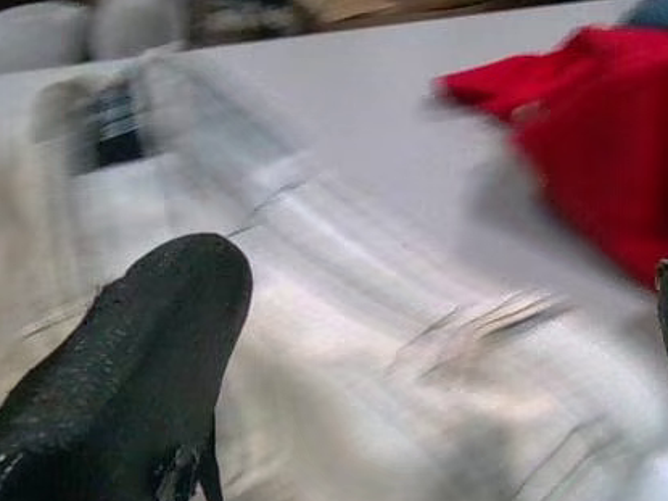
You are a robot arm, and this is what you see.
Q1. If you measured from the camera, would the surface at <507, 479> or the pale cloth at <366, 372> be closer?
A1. the surface at <507, 479>

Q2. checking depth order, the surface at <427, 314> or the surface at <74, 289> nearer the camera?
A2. the surface at <74, 289>

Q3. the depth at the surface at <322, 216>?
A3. ~8.7 in

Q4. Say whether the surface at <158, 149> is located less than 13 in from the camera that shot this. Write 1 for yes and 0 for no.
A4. 1

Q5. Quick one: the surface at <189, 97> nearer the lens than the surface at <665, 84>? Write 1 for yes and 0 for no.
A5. 1

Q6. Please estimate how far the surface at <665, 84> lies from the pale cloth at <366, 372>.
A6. ~6.9 in

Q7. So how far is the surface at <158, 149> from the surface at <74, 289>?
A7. ~2.2 in

